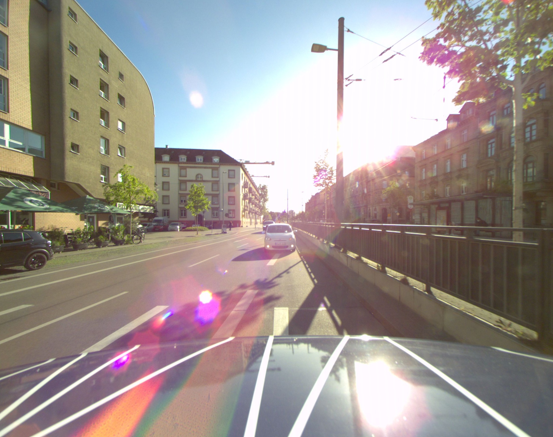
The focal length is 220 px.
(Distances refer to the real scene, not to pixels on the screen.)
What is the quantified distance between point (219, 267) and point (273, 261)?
2.18m

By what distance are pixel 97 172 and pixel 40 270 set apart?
15.5 metres

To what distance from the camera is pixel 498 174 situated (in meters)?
27.9

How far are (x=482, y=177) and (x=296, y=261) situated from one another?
33.9 meters

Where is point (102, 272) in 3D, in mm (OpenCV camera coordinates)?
(-6634, 2047, 8298)

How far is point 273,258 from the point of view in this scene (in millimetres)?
10286

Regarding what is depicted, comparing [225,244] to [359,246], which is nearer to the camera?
[359,246]

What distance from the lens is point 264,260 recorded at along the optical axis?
32.1ft

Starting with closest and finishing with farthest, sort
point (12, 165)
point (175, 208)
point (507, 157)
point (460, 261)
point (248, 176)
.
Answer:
point (460, 261)
point (12, 165)
point (507, 157)
point (175, 208)
point (248, 176)

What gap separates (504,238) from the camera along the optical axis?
44.9ft

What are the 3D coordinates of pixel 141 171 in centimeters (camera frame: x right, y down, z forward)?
(-1661, -570, 2721)

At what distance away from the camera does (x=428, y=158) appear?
40.9 meters

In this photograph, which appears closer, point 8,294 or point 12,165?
point 8,294

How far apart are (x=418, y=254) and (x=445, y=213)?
19470 mm

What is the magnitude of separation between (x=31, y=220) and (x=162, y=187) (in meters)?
36.5

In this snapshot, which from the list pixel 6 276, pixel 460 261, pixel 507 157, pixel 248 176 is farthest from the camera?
pixel 248 176

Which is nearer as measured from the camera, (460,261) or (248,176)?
(460,261)

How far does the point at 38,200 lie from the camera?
1157cm

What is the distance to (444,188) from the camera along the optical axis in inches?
1457

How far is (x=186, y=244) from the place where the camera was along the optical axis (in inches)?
724

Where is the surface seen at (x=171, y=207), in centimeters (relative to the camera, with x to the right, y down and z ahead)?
(-2425, -244, 5117)

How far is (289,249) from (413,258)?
337 inches

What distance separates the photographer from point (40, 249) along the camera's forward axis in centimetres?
845
